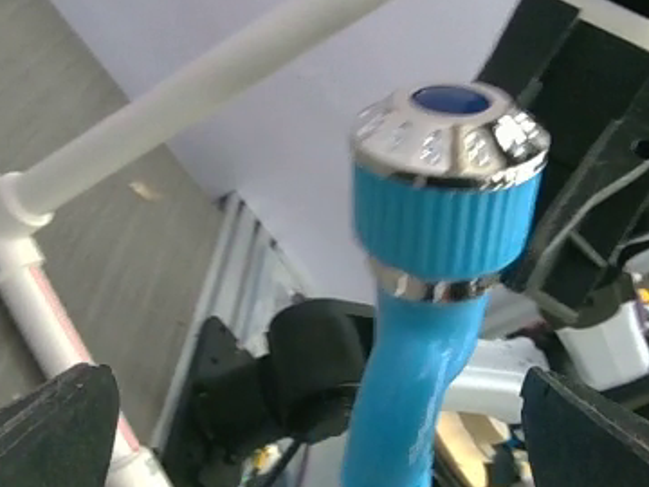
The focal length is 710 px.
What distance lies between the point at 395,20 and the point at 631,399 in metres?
0.400

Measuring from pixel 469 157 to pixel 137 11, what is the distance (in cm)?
62.3

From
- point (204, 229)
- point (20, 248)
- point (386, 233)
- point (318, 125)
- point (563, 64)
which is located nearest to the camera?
point (386, 233)

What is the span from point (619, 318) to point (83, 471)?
1.475ft

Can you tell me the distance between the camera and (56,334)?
16.02 inches

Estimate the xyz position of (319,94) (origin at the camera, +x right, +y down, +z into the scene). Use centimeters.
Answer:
(-0.4, -14.8, 72.0)

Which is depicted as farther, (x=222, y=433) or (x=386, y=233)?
(x=222, y=433)

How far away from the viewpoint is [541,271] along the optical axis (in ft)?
0.780

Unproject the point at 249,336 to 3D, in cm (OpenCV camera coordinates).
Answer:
(-6.9, 8.7, 65.5)

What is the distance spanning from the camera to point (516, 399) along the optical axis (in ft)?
1.839

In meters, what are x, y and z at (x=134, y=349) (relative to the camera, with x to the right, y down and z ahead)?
(-0.134, 0.075, 0.498)

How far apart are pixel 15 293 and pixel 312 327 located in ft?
0.600

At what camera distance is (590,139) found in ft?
0.807

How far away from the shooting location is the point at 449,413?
87.8 centimetres

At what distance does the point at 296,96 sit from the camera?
72.3 cm

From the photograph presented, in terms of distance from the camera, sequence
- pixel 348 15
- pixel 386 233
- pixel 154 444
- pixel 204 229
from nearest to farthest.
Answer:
pixel 386 233
pixel 348 15
pixel 154 444
pixel 204 229

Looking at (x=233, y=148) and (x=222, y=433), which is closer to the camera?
(x=222, y=433)

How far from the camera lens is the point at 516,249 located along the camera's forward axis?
0.467ft

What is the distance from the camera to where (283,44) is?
13.00 inches

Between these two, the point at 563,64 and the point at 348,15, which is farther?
the point at 348,15

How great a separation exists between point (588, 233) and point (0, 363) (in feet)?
1.029

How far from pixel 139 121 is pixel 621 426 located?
0.996 ft

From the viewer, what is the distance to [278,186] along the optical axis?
0.778m
